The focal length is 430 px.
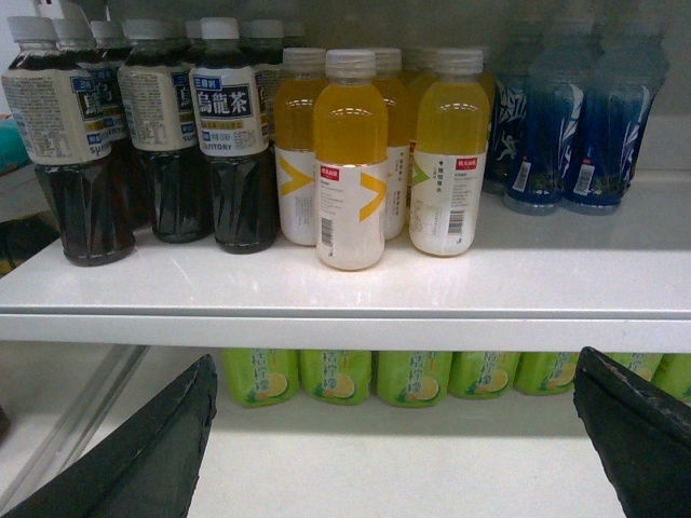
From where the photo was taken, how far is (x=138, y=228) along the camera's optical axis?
1.570 feet

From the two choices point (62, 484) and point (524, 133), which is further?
point (524, 133)

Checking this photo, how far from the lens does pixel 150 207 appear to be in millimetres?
436

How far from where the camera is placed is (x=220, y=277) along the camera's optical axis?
0.393m

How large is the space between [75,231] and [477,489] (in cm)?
49.9

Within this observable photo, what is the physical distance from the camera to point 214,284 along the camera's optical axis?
0.382m

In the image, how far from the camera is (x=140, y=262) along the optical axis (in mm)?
416

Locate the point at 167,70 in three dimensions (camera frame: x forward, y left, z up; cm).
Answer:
(37.7, 16.2, 17.5)

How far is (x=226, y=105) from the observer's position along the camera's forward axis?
35.8 centimetres

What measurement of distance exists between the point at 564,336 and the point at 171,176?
0.381 meters

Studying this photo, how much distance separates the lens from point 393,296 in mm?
367

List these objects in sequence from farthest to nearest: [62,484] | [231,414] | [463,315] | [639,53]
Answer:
1. [231,414]
2. [639,53]
3. [463,315]
4. [62,484]

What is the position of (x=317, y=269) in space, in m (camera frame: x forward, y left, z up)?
(0.404, 0.032, 0.000)

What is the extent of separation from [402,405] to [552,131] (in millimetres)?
389

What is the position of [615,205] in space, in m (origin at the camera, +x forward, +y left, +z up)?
(0.524, -0.324, 0.078)

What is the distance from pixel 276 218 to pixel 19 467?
43.7 cm

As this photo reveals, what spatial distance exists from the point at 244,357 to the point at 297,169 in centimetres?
25.4

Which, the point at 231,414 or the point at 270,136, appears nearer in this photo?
the point at 270,136

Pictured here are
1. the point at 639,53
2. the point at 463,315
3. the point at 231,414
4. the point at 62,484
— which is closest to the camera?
the point at 62,484

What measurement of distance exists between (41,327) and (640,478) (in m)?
0.415

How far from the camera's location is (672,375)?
1.488ft

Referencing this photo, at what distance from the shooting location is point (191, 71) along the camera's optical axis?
35.9 centimetres

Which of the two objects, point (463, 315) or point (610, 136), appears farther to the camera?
point (610, 136)
